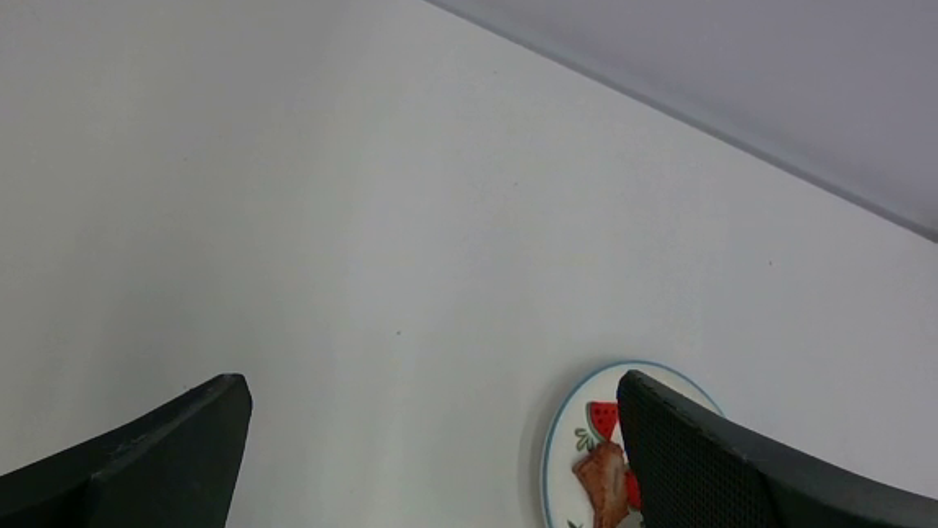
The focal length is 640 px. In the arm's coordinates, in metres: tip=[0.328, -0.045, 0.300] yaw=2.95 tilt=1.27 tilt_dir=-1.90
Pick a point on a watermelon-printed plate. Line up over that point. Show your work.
Watermelon-printed plate: at (590, 492)
Where the gripper would land: (244, 492)
Gap right in the image ~ 0.250 m
Gap up in the image ~ 0.010 m
Image right, in the arm's axes = (cos(yaw), sin(yaw)) = (cos(2.95), sin(2.95)) = (-0.982, 0.190)
Image up, in the arm's axes = (-sin(yaw), cos(yaw)) = (-0.190, -0.982)
Move = gap right * image right + gap up * image up = 0.250 * (-0.982, 0.190) + 0.010 * (-0.190, -0.982) = (-0.247, 0.038) m
New position = tip + move = (0.328, -0.045) + (-0.247, 0.038) = (0.081, -0.007) m
Length of the move = sqrt((-0.247)**2 + 0.038**2) = 0.250 m
Lined up before moving (within 0.02 m)? 0.250 >= 0.02, so no
